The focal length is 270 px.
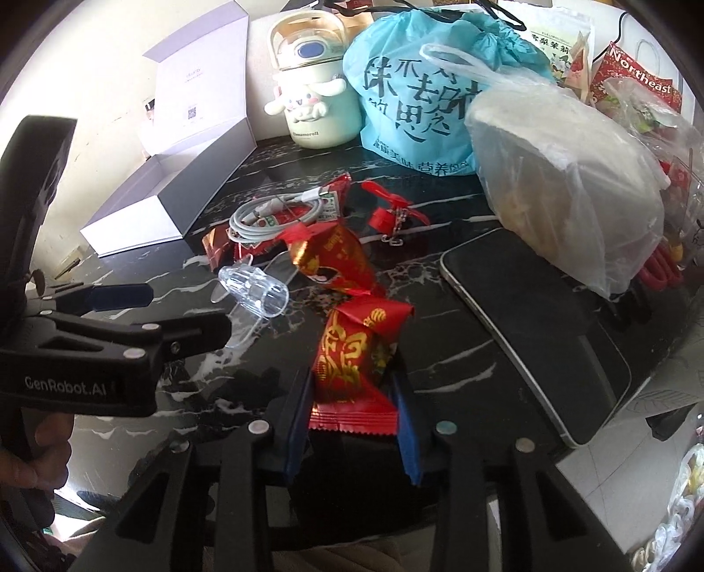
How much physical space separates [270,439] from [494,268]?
0.505ft

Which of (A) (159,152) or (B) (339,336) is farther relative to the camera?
(A) (159,152)

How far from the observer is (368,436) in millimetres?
118

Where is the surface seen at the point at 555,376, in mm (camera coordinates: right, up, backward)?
(108, -38, -109)

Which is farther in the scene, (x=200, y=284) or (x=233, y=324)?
(x=200, y=284)

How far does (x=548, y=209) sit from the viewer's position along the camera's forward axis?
12.3 centimetres

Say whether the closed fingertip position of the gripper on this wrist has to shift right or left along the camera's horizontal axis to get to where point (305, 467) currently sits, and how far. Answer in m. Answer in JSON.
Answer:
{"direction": "left", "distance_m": 0.023}

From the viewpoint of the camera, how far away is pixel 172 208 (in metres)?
0.221

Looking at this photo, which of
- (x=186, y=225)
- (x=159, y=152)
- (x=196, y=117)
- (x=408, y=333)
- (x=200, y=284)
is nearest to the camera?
(x=408, y=333)

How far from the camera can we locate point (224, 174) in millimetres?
298

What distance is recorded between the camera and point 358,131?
0.973ft

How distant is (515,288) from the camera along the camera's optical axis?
0.143 meters

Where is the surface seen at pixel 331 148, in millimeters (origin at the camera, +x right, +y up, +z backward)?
(-24, 202, -308)

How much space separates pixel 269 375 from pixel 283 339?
0.078 ft

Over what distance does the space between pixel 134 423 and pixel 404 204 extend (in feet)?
0.806

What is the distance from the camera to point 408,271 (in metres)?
0.171

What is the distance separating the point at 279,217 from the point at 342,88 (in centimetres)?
16.6

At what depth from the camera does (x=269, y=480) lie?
62 millimetres

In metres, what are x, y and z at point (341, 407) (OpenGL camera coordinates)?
(-0.004, -0.041, -0.103)

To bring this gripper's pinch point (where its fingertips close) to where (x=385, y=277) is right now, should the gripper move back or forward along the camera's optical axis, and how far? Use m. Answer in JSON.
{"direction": "forward", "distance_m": 0.041}

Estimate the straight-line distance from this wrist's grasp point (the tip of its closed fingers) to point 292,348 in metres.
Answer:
0.042

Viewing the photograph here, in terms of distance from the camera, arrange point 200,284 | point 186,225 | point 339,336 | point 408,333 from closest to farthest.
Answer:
point 339,336 < point 408,333 < point 200,284 < point 186,225

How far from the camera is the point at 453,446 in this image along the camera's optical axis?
0.063 m

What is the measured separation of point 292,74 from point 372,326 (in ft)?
0.980

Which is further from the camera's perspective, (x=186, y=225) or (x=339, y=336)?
(x=186, y=225)

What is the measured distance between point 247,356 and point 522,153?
0.200 m

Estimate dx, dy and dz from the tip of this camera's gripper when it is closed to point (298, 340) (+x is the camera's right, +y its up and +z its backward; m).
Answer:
(-0.031, 0.016, -0.024)
